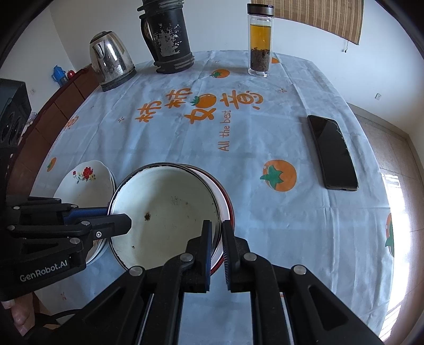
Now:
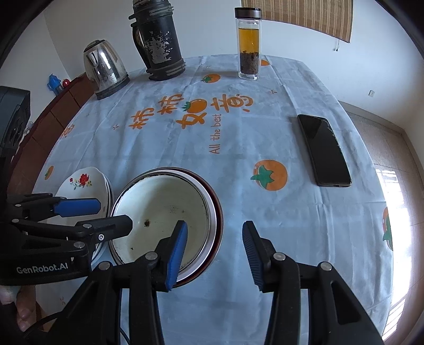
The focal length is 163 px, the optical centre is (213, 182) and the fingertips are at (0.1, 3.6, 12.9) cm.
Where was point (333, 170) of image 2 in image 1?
[341, 173]
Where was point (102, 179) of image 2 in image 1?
[107, 173]
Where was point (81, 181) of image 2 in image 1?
[85, 174]
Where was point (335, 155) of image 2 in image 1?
[343, 158]
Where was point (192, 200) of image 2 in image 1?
[198, 193]
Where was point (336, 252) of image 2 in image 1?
[340, 256]
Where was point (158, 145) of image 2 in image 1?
[164, 139]
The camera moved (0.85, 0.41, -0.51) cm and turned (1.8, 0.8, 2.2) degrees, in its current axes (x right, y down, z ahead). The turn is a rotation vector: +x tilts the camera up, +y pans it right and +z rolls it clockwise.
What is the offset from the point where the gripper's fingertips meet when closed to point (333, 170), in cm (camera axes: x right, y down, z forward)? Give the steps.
Match in image 1: (341, 173)
Lens distortion: too large to triangulate
Estimated depth ≈ 21.5 cm
Right of the camera ≈ 19.8 cm
Down from the camera ≈ -2.1 cm
Offset = (right, down, depth) - fingertips = (19.8, -2.1, 21.5) - (0.1, 3.6, 12.9) = (19.7, -5.7, 8.6) cm
If I closed now, would that point be between the fingertips? no
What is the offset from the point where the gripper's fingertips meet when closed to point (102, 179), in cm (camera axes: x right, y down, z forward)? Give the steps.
Match in image 1: (107, 173)
Lens distortion: too large to triangulate
Estimated depth ≈ 20.7 cm
Right of the camera ≈ -17.0 cm
Down from the camera ≈ -0.5 cm
Offset = (right, down, depth) - fingertips = (-17.0, -0.5, 20.7) - (0.1, 3.6, 12.9) = (-17.1, -4.1, 7.8) cm
If I closed now, would that point be between the fingertips? no
